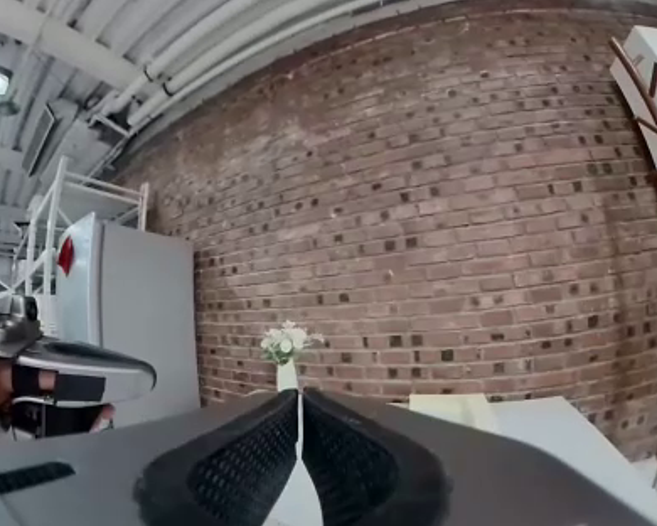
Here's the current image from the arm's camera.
The camera depth at the surface at x=238, y=359 is 113.1 centimeters.
Checking the surface at x=342, y=186 against the surface at x=283, y=437, the farther from the camera turns out to be the surface at x=342, y=186.
The distance from the camera to the surface at x=270, y=181 comes out to 115.5 centimeters.
